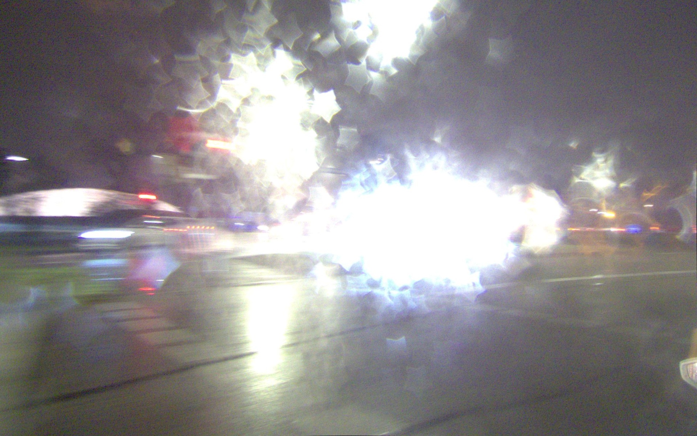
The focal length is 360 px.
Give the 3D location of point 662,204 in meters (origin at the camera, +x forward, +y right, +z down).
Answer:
(23.28, 20.29, -1.02)

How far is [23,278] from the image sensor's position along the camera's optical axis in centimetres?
738

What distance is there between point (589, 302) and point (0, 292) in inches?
393

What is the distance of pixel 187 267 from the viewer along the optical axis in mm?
9455

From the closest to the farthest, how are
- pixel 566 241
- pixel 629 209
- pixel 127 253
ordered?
pixel 127 253
pixel 566 241
pixel 629 209

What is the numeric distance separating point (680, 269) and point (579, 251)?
4.16 meters

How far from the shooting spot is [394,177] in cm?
7771

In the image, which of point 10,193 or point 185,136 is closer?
point 185,136

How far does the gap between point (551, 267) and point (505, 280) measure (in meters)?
2.69

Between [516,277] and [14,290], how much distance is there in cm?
999

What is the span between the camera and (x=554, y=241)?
1764 cm

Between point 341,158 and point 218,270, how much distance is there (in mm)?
5598

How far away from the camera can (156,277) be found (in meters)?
8.03

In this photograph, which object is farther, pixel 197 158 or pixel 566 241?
pixel 566 241

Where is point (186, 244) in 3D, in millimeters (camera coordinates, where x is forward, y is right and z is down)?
(16392, -7564, 1037)

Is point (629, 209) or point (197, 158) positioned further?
point (629, 209)

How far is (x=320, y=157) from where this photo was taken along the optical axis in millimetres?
12272

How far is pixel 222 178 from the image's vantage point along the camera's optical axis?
821 centimetres

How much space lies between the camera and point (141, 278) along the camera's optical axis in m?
7.88

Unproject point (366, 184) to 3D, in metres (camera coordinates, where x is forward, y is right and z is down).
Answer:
(72.64, 3.18, -7.15)

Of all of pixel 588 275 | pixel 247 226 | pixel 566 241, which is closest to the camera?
pixel 588 275

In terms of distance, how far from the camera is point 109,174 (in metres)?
61.9

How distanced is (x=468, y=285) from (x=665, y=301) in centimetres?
334
